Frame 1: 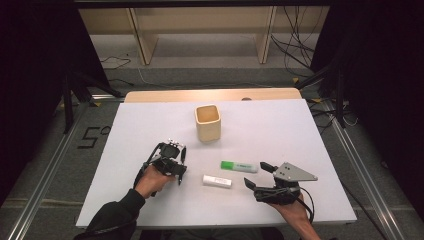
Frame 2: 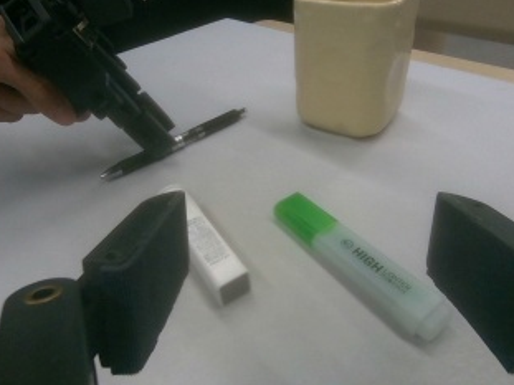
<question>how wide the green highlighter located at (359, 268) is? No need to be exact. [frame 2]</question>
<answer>Around 0.03 m, I'd say.</answer>
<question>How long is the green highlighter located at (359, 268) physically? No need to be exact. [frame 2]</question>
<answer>Maybe 0.12 m.</answer>
